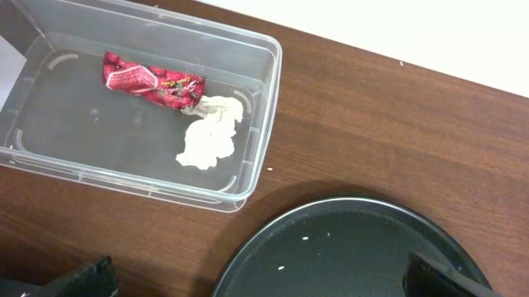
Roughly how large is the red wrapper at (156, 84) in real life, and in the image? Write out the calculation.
Actual span ≈ 13.2 cm
Edge pixels: (103, 70), (201, 96)
Span in the image = sqrt((201 - 103)^2 + (96 - 70)^2) = 101 px
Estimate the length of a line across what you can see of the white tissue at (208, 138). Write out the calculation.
Actual span ≈ 9.3 cm
Edge pixels: (205, 169), (214, 97)
Span in the image = sqrt((214 - 205)^2 + (169 - 97)^2) = 73 px
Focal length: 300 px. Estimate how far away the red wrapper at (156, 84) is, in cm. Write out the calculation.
Distance from the camera = focal length * actual span / span in the image = 300 * 13.2 / 101 = 39.2 cm
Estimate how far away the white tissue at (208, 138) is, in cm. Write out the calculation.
Distance from the camera = focal length * actual span / span in the image = 300 * 9.3 / 73 = 38.2 cm
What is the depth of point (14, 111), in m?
0.367
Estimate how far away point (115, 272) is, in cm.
33.6
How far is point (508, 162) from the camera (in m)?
0.444
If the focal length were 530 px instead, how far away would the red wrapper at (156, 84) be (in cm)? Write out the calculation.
Distance from the camera = focal length * actual span / span in the image = 530 * 13.2 / 101 = 69.3 cm
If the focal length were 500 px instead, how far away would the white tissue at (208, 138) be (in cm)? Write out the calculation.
Distance from the camera = focal length * actual span / span in the image = 500 * 9.3 / 73 = 63.7 cm
